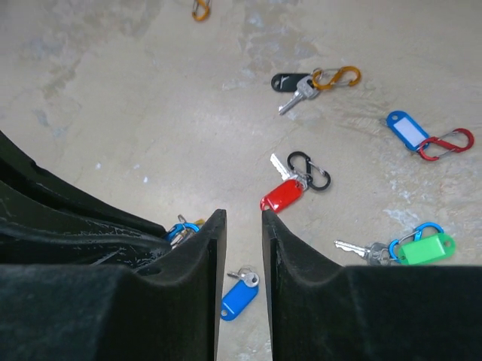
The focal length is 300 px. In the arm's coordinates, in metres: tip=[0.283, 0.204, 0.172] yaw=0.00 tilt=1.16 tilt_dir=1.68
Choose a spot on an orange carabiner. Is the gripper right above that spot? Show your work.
Orange carabiner: at (318, 73)
Spot straight below the gripper: (282, 238)
Offset right in the picture ≈ 0.048 m
Offset up in the picture ≈ 0.175 m
Picture right, in the arm's axes = (cos(yaw), sin(yaw)) = (cos(0.00), sin(0.00)) = (1.000, 0.000)
Picture up, in the arm's axes = (-sin(yaw), cos(yaw)) = (0.000, 1.000)
Move = offset right * picture right + offset up * picture up = 0.048 * (1.000, 0.000) + 0.175 * (0.000, 1.000) = (0.048, 0.175) m
Goal = tip + move = (0.283, 0.204) + (0.048, 0.175) = (0.331, 0.379) m
Distance to move = sqrt(0.048^2 + 0.175^2) = 0.181 m
Lined up (within 0.02 m)? 0.181 >= 0.02, so no
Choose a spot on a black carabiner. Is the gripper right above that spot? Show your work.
Black carabiner: at (297, 153)
Spot straight below the gripper: (282, 238)
Offset right in the picture ≈ 0.020 m
Offset up in the picture ≈ 0.087 m
Picture right, in the arm's axes = (cos(yaw), sin(yaw)) = (cos(0.00), sin(0.00)) = (1.000, 0.000)
Picture up, in the arm's axes = (-sin(yaw), cos(yaw)) = (0.000, 1.000)
Move = offset right * picture right + offset up * picture up = 0.020 * (1.000, 0.000) + 0.087 * (0.000, 1.000) = (0.020, 0.087) m
Goal = tip + move = (0.283, 0.204) + (0.020, 0.087) = (0.303, 0.291) m
Distance to move = sqrt(0.020^2 + 0.087^2) = 0.089 m
Lined up (within 0.02 m)? 0.089 >= 0.02, so no
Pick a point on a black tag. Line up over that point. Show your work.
Black tag: at (283, 83)
Spot straight below the gripper: (282, 238)
Offset right in the picture ≈ 0.009 m
Offset up in the picture ≈ 0.172 m
Picture right, in the arm's axes = (cos(yaw), sin(yaw)) = (cos(0.00), sin(0.00)) = (1.000, 0.000)
Picture up, in the arm's axes = (-sin(yaw), cos(yaw)) = (0.000, 1.000)
Move = offset right * picture right + offset up * picture up = 0.009 * (1.000, 0.000) + 0.172 * (0.000, 1.000) = (0.009, 0.172) m
Goal = tip + move = (0.283, 0.204) + (0.009, 0.172) = (0.292, 0.376) m
Distance to move = sqrt(0.009^2 + 0.172^2) = 0.172 m
Lined up already (within 0.02 m)? 0.172 >= 0.02, so no
